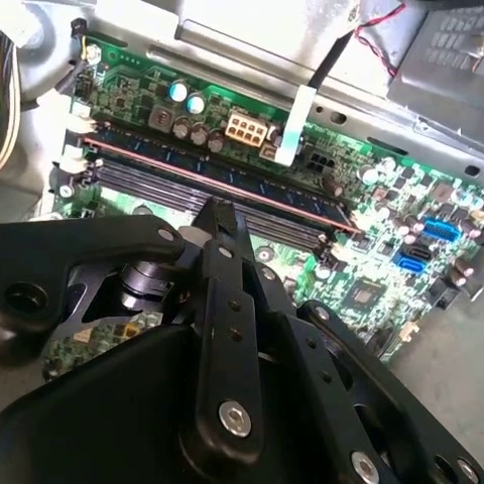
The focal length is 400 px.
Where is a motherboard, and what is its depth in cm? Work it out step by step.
Location: (368, 232)
Edge pixels: (72, 110), (480, 291)
Size in pixels = √((480 − 72)² + (291 − 110)²) = 446 px
Real size ≈ 24.5 cm
Distance from the camera = focal length × real size ÷ size in pixels = 400 × 24.5 ÷ 446 = 22.0 cm
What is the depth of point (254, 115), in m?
0.199
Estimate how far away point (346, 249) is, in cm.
21.7
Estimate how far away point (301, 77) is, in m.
0.203
